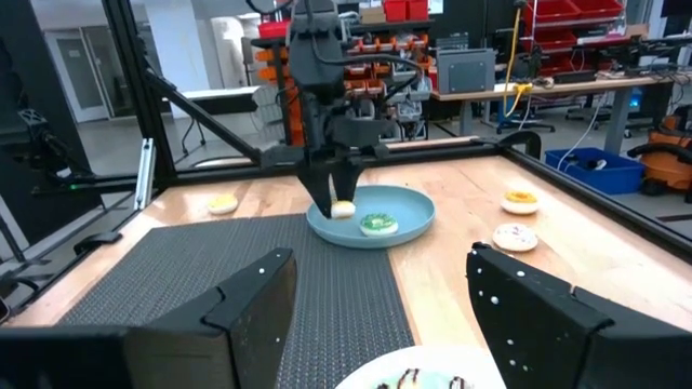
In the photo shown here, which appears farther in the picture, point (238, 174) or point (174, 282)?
point (238, 174)

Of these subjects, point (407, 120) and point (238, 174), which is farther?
point (407, 120)

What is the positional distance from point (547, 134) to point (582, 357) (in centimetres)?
408.3

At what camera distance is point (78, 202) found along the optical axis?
313.9 centimetres

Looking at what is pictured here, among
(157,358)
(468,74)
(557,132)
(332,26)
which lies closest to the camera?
(157,358)

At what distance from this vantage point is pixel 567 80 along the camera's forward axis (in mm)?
2537

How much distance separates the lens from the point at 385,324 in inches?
12.36

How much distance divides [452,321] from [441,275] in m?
0.069

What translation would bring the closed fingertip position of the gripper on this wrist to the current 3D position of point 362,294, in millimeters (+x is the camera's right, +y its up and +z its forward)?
(3, -79, 246)

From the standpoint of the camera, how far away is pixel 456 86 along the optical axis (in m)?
2.299

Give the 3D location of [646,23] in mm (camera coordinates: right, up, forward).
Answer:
(2970, 1744, 3491)

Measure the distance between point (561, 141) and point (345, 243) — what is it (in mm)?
3599

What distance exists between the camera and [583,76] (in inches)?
101.62

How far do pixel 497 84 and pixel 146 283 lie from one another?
8.427ft

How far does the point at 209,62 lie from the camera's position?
427.6cm

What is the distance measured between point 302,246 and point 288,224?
73mm

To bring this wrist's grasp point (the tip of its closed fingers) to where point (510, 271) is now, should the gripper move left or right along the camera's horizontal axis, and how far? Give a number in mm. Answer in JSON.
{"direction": "right", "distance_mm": 28}

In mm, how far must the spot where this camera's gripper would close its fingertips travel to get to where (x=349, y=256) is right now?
317

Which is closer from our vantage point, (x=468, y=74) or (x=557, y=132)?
(x=468, y=74)

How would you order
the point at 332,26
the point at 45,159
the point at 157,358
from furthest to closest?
the point at 45,159 → the point at 332,26 → the point at 157,358

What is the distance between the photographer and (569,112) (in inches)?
167.04

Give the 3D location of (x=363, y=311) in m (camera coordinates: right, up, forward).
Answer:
(0.014, -0.108, 0.331)

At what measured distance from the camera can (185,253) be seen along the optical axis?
0.460 m

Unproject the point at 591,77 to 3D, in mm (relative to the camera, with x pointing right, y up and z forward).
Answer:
(1798, 890, 2580)

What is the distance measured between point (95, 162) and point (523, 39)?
429.7 cm

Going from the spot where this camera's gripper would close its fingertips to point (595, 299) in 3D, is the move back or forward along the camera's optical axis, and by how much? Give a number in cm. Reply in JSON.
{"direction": "back", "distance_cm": 4.1}

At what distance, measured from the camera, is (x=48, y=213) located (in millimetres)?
2817
